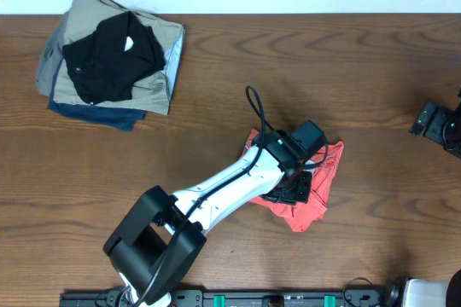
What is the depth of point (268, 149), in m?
0.582
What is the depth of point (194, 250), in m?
0.429
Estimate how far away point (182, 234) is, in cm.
43.5
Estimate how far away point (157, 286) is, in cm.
45.0
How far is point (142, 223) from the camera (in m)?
0.453
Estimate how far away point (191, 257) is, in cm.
44.4
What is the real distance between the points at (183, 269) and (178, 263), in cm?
3.2
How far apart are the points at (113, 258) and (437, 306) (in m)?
0.453
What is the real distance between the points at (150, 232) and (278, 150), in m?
0.221
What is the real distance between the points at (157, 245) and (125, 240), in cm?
4.0
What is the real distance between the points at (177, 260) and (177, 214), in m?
0.054
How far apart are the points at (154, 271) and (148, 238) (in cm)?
4.7
